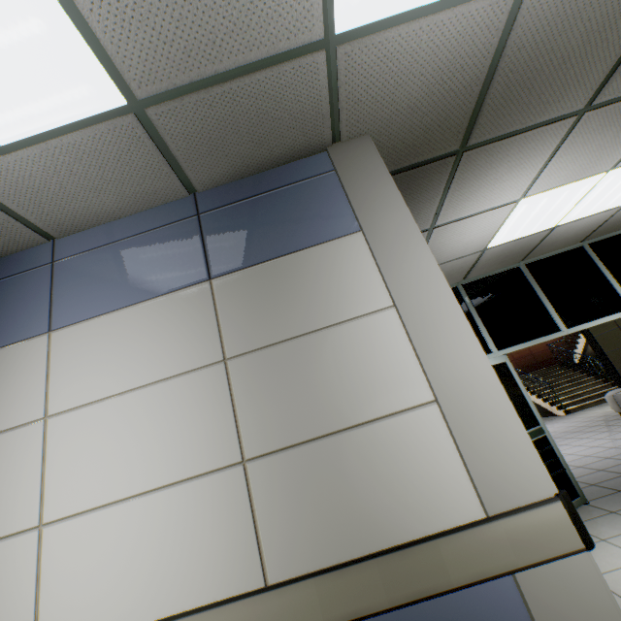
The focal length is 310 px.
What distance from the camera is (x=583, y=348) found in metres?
13.8

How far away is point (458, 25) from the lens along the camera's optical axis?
161 centimetres

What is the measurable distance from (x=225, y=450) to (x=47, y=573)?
3.02 feet

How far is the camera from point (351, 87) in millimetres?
1741

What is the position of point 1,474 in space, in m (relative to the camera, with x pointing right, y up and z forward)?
(-1.55, -0.83, 1.56)

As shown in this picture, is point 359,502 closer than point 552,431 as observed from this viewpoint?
Yes

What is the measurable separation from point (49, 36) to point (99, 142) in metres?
0.45

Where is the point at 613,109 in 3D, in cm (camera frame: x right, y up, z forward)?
(244, 162, 249)

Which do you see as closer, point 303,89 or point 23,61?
point 23,61

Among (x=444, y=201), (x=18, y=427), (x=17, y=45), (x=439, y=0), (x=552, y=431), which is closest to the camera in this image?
(x=17, y=45)

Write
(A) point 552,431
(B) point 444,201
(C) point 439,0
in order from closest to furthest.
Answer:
(C) point 439,0 → (B) point 444,201 → (A) point 552,431

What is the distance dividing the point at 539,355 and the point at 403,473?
19595 millimetres

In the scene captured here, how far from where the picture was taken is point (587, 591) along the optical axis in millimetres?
1111

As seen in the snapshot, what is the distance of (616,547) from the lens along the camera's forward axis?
2820mm

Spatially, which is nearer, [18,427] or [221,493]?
[221,493]

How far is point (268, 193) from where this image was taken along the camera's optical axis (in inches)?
78.9

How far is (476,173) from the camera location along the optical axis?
2.73 metres

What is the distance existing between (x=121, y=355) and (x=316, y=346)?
108 cm

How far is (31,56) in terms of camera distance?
126 cm

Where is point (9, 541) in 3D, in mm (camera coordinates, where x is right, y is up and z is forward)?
(-1400, -1075, 1442)

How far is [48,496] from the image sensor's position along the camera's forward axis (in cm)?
149

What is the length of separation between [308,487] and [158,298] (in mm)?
1306

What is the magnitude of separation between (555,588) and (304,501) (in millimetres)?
959
